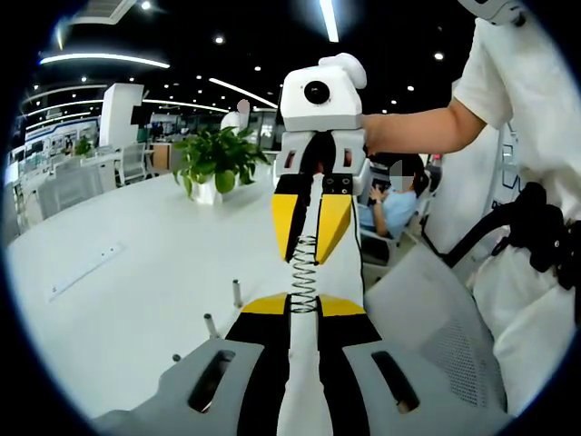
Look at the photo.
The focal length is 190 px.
<question>Distance to the surface at (450, 232) exceeds distance to the surface at (349, 88) by how much? A rough figure will do.</question>
<answer>1.9m farther.</answer>
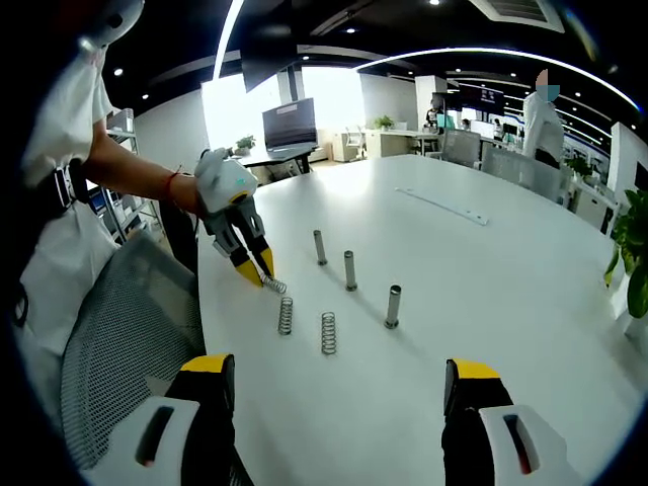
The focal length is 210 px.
<question>Distance to the surface at (366, 75) exceeds distance to the surface at (507, 332) by how much? A rough figure will do.</question>
<answer>3.5m farther.</answer>
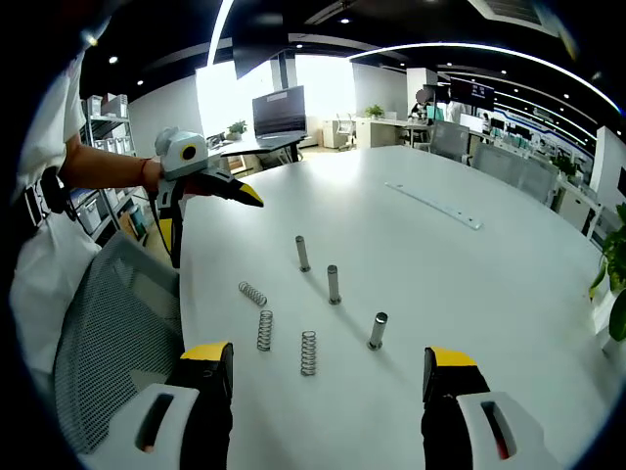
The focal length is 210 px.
<question>Distance to the surface at (256, 82) exceeds distance to the surface at (226, 326) by how much? A rough figure will do.</question>
<answer>2.7m farther.</answer>
